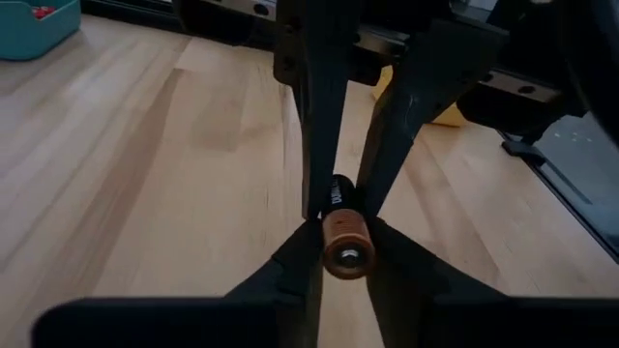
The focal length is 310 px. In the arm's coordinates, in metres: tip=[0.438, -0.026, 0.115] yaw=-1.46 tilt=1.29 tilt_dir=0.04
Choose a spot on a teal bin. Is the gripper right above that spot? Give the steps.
Teal bin: at (31, 35)
Spot straight below the gripper: (340, 231)
Offset right in the image ≈ -0.293 m
Offset up in the image ≈ 0.264 m
Image right, in the arm's axes = (cos(yaw), sin(yaw)) = (cos(-1.46), sin(-1.46)) = (0.111, -0.994)
Image up, in the arm's axes = (-sin(yaw), cos(yaw)) = (0.994, 0.111)
Move = offset right × image right + offset up × image up = -0.293 × (0.111, -0.994) + 0.264 × (0.994, 0.111) = (0.230, 0.321) m
New position = tip + move = (0.438, -0.026) + (0.230, 0.321) = (0.668, 0.295) m
Distance to move = √(0.230² + 0.321²) = 0.395 m
Lined up (within 0.02 m)? 0.395 ≥ 0.02, so no
